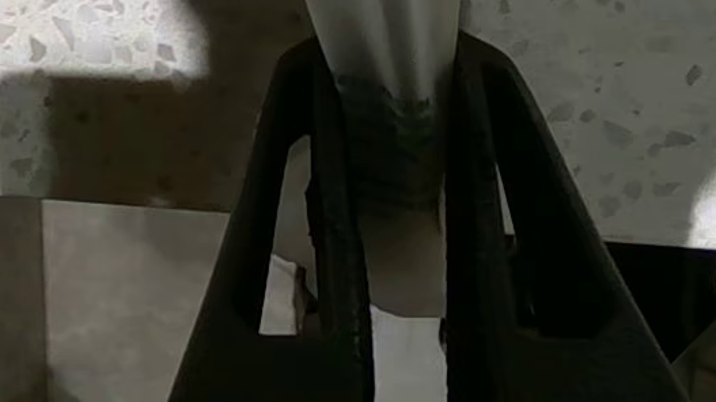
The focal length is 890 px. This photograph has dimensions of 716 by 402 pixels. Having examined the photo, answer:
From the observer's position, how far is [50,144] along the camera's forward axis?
141mm

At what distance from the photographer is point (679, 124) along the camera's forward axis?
5.58 inches

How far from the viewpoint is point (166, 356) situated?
1.19 meters

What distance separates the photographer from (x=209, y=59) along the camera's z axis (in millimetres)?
136

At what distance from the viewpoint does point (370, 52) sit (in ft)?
0.40

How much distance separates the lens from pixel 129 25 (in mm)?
133

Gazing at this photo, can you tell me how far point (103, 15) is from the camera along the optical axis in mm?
132

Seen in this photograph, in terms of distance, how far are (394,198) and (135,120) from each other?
44mm

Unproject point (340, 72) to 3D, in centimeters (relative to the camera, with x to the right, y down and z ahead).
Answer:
(-0.2, -1.8, 12.3)

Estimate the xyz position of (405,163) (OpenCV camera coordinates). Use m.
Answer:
(0.007, -0.006, 0.126)

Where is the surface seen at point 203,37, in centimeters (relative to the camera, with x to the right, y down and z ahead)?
(-2.4, -2.5, 13.4)

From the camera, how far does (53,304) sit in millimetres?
1153

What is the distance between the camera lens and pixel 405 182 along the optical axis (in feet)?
0.42

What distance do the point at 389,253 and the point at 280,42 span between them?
36 mm
